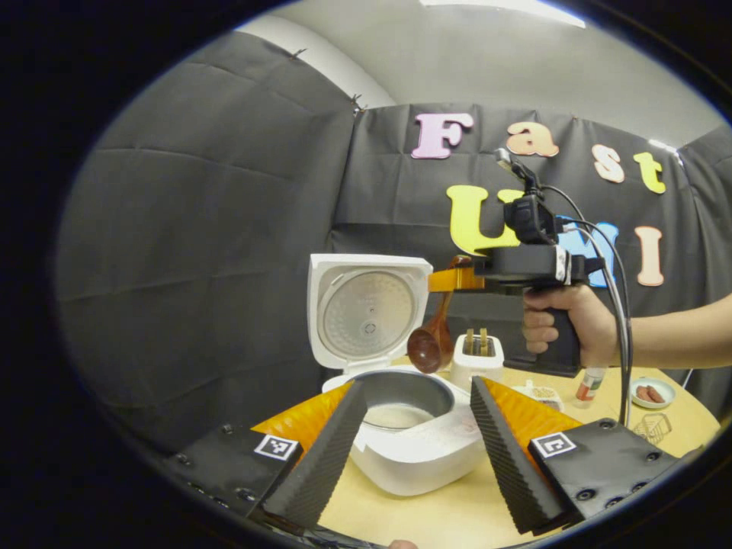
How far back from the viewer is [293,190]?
92.6 cm

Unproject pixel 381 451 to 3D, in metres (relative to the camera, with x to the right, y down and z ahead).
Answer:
(0.005, 0.242, 0.221)

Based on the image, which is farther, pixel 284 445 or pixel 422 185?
pixel 422 185

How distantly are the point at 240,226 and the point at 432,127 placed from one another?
3.315 ft

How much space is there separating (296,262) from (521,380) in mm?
978

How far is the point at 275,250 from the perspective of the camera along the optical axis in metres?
0.894

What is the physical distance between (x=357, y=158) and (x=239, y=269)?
81.7cm

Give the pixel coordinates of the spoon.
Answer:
(433,339)

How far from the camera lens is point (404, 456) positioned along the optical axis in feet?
0.687

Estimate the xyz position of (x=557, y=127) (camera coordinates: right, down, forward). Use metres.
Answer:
(0.875, -0.848, 0.698)

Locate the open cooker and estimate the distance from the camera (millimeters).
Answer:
[413, 435], 250 millimeters

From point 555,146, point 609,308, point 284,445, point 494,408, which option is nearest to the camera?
point 284,445

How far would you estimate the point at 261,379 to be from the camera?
0.822 metres

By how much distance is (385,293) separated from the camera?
47.2 centimetres

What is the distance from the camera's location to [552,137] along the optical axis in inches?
28.32

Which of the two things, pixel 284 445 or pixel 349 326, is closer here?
pixel 284 445

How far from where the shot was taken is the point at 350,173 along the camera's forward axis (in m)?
1.118

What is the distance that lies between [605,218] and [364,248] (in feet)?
3.680

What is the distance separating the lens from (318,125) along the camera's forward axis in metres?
0.954
